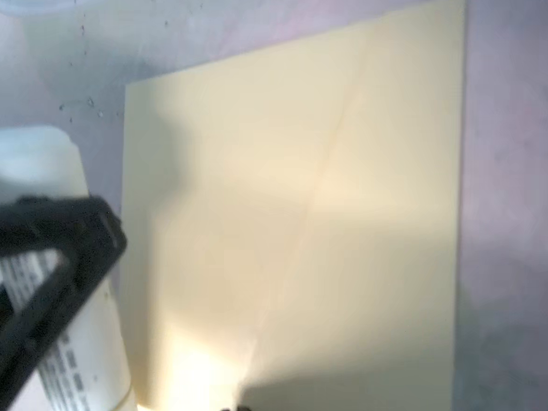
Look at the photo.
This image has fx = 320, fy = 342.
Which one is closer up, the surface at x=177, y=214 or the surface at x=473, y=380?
The surface at x=473, y=380 is closest.
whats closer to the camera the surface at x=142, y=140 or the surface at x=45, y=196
Should be the surface at x=45, y=196.
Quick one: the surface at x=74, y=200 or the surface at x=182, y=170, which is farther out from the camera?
The surface at x=182, y=170 is further away.
